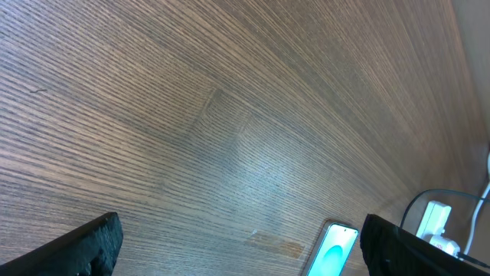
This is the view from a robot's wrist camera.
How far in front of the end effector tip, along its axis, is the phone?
0.132 metres

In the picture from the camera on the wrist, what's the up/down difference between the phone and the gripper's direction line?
Down: 0.190 metres

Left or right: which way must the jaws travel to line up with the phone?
Right

